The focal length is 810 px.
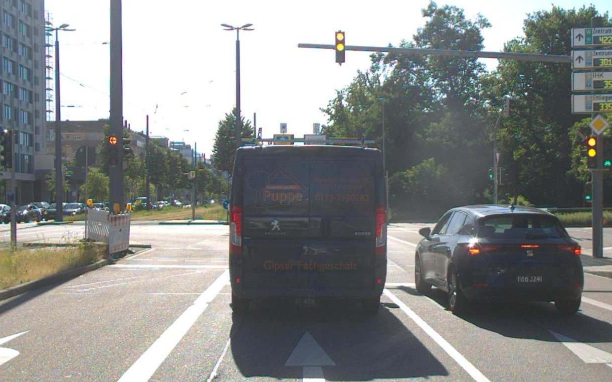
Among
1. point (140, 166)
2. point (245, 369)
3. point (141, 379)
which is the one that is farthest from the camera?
point (140, 166)

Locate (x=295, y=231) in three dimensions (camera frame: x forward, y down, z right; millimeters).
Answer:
(10165, 490, -139)

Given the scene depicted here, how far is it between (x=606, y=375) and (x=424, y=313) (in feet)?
12.9

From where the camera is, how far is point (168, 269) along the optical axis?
18.1m

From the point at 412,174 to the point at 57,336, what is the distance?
50601 mm

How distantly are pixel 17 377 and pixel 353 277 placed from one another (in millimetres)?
4516

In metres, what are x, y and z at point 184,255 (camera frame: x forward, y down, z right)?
(22.16, 1.70, -3.33)

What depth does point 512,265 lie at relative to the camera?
1033 cm

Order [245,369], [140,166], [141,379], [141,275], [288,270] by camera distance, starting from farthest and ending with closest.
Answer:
[140,166]
[141,275]
[288,270]
[245,369]
[141,379]

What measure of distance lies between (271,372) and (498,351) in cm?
248

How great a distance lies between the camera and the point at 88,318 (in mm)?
10365

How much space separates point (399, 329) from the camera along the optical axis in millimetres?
9508

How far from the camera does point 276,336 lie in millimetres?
9116

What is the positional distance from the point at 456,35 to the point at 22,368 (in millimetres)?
69991

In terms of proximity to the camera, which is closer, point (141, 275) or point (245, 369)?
point (245, 369)

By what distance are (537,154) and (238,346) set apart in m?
73.1

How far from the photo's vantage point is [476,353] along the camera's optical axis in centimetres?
806

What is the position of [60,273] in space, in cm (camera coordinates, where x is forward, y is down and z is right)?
(1546, 151, -468)

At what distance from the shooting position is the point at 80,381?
6856 mm

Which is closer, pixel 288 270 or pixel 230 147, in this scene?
pixel 288 270

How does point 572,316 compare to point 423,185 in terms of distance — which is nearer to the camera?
point 572,316

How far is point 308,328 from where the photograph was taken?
31.7ft

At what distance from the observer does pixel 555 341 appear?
877cm
